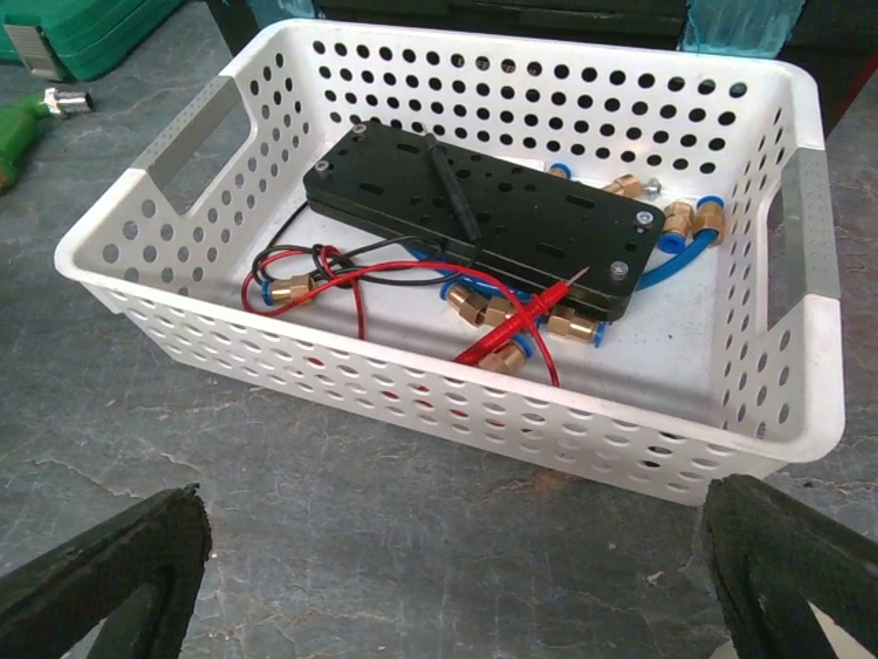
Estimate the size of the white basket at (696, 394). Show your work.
Actual span ≈ 29.3 cm
Edge pixels: (79, 222), (837, 292)
Span in pixels = √((837 − 79)² + (292 − 222)²) = 761 px
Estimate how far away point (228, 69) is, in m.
0.286
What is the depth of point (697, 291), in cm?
28.0
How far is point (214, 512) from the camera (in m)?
0.236
